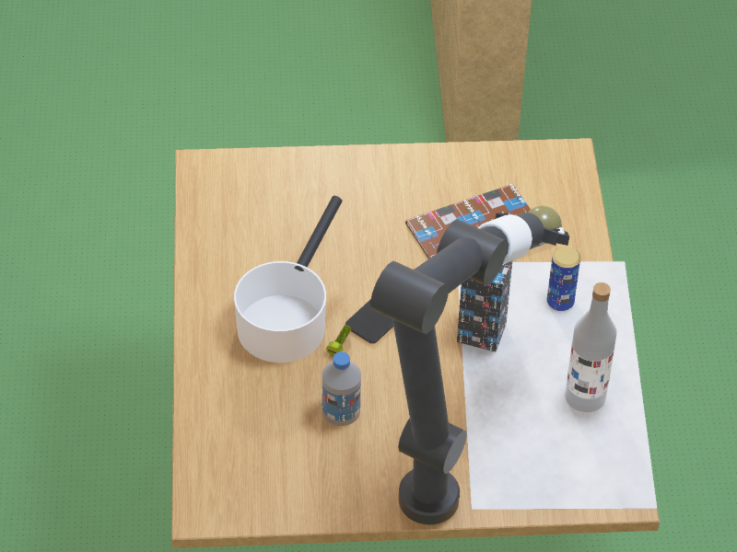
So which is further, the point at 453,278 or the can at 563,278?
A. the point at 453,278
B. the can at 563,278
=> B.
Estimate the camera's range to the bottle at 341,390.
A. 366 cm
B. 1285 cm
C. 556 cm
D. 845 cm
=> A.
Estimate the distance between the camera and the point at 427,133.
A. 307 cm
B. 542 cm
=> B.
